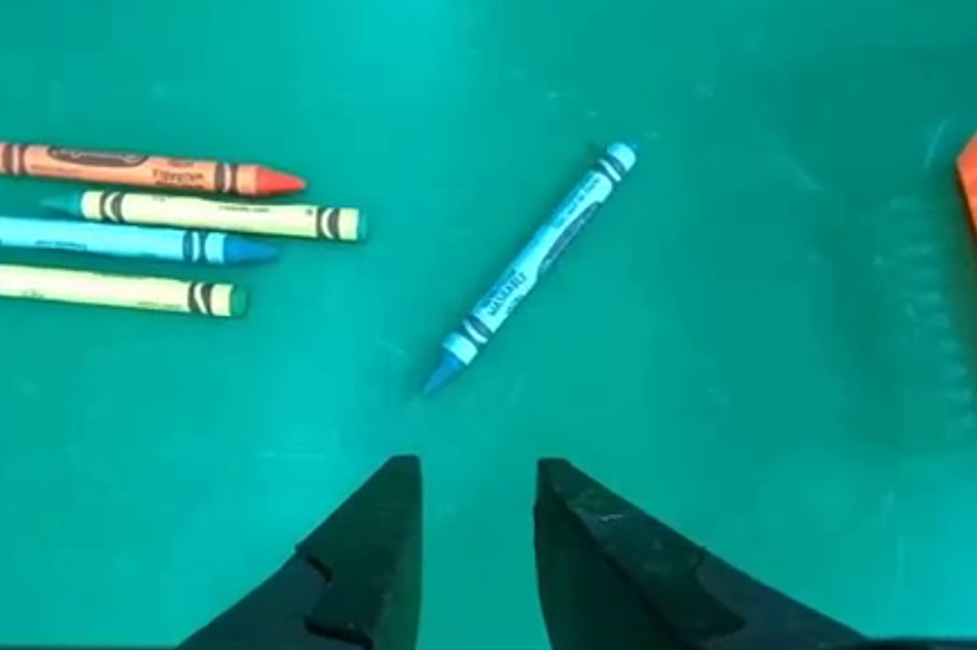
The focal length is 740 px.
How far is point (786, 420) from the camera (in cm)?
19.7
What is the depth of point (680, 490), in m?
0.194
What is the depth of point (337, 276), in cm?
20.4
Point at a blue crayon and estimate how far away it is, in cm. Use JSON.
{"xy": [463, 344], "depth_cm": 19.4}
